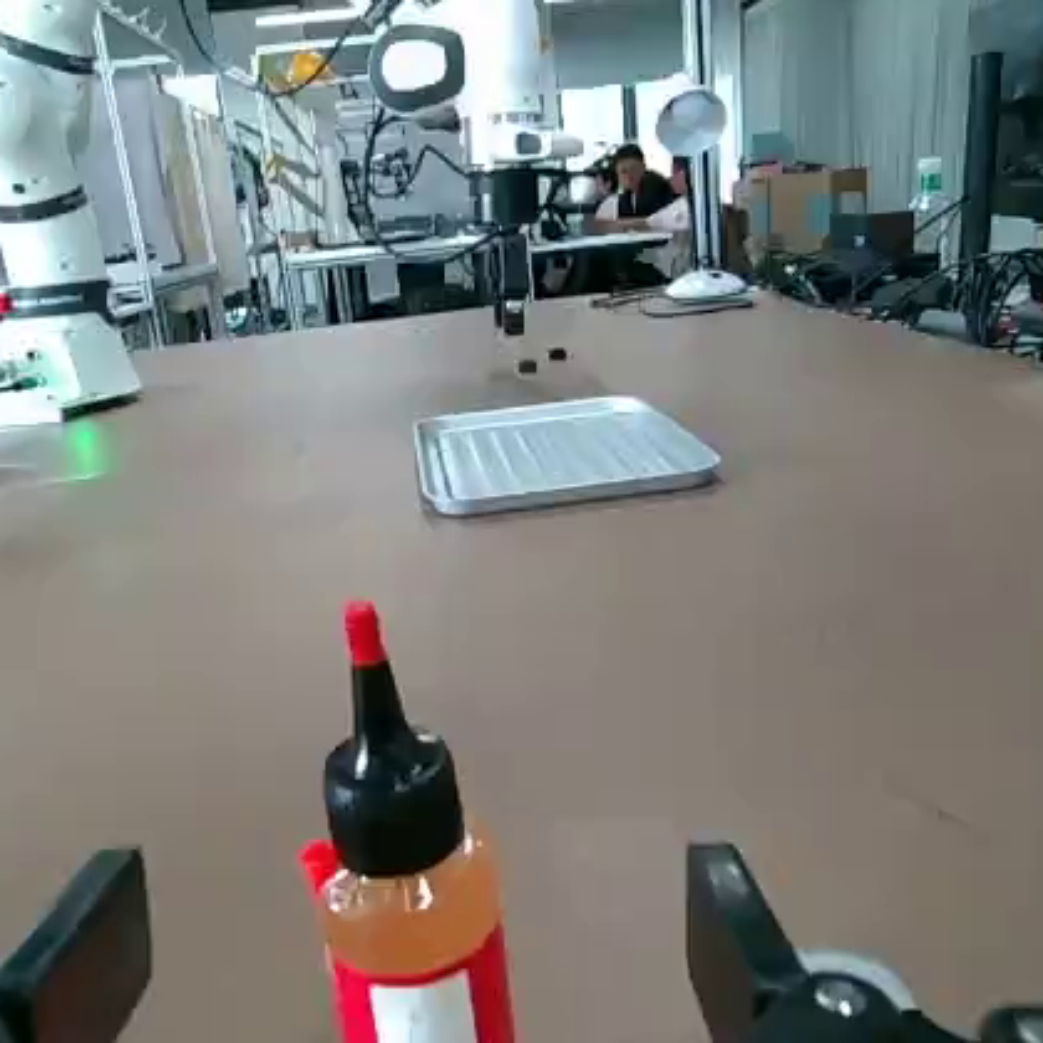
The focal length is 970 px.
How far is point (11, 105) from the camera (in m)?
1.009
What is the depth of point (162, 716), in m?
0.401
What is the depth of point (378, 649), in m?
0.154
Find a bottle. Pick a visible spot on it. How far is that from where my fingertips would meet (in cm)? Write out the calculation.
Where the fingertips would meet: pixel (425, 852), depth ~ 15.6 cm
Bottle: pixel (406, 872), depth ~ 15.6 cm
Forward = object depth - fingertip depth = 15.6 - 15.6 = 0.0 cm
Right of the fingertips ~ -0.3 cm
Down from the fingertips ~ 0.3 cm
Distance = sqrt(forward**2 + right**2 + down**2) = sqrt(0.0**2 + (-0.3)**2 + 0.3**2) = 0.4 cm
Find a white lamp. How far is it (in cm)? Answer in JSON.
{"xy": [691, 120], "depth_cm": 151.2}
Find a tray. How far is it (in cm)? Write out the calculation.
Position in the image: (537, 455)
Opposite edges: (418, 470), (692, 436)
Size in pixels = sqrt((692 - 418)**2 + (470 - 436)**2) = 276 px
True size ~ 20.1 cm
Depth = focal length * true size / size in pixels = 970 * 20.1 / 276 = 70.6 cm
